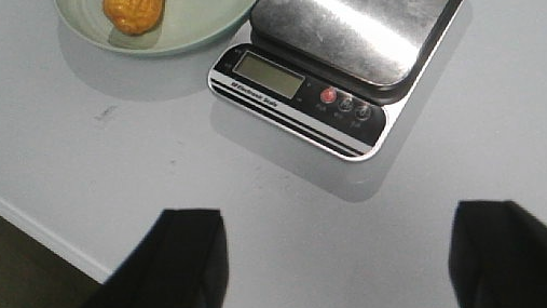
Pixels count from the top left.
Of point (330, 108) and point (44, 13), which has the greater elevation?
point (330, 108)
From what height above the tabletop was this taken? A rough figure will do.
36 cm
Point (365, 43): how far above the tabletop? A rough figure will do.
4 cm
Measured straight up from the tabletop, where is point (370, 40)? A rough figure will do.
4 cm
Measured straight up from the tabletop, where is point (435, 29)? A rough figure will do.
4 cm
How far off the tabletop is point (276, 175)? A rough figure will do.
0 cm
